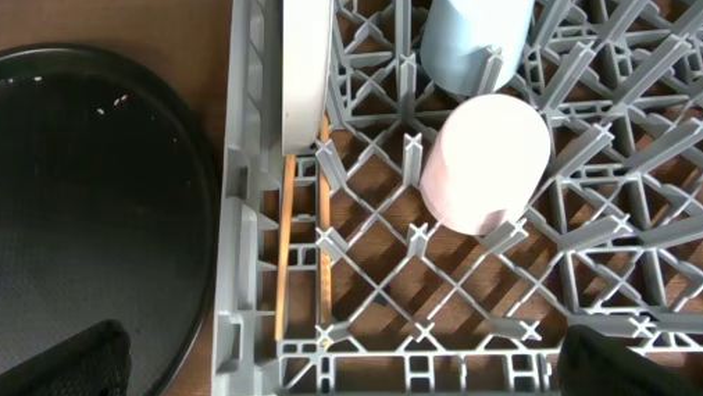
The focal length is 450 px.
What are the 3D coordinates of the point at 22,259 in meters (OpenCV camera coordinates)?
(-0.279, 0.052, 0.375)

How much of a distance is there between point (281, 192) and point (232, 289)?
4.26 inches

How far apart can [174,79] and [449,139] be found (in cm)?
27.5

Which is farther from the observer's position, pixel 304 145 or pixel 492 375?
pixel 492 375

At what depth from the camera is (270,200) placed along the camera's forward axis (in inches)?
13.83

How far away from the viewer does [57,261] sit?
14.59 inches

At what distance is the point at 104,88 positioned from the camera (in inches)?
15.84

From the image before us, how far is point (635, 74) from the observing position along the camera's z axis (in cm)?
30.5

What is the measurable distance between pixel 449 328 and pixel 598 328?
0.10 meters

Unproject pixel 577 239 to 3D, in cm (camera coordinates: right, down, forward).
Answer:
(14.3, 2.6, 28.9)

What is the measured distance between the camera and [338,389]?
1.061 ft

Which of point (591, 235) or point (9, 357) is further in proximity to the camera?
point (9, 357)

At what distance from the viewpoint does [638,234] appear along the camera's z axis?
12.30 inches

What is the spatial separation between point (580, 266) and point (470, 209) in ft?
0.38

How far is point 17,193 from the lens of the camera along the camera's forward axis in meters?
0.39

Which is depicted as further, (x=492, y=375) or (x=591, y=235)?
(x=492, y=375)

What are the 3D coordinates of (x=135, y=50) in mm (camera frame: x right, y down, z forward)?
(-205, -140, 416)

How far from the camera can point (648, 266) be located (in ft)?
1.02

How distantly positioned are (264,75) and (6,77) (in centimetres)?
28.0

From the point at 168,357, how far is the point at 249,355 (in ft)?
0.36

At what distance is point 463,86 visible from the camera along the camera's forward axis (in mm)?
331

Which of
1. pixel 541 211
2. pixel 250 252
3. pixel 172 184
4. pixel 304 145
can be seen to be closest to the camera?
pixel 304 145

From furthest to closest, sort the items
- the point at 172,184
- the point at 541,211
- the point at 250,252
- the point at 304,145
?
the point at 172,184 → the point at 541,211 → the point at 250,252 → the point at 304,145
